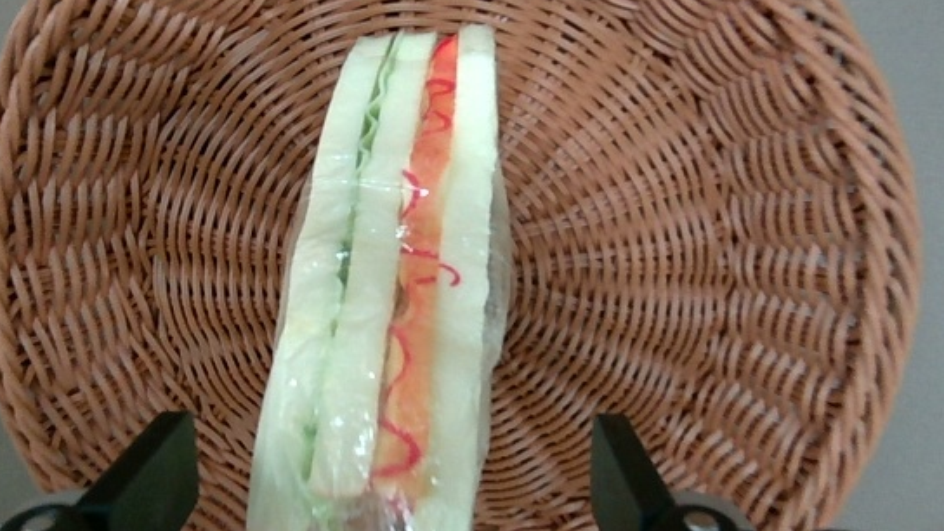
### The sandwich at x=393, y=304: how far above or below the gripper axis, as the wrist camera sees it? Give it in metres.
0.030 m up

### Distance from the jaw tips to the basket at x=703, y=183 along the approach axis? Give it in metres.
0.080 m

### how far left right up down to get on the basket at x=703, y=183
Give it in metres.
0.102 m to the right, 0.049 m up

### camera to the sandwich at x=393, y=304 distance pls
Give it in metres.
0.159 m

### what sideways move puts the gripper in line with the sandwich at x=393, y=304? Give it in metres.
0.001 m to the left

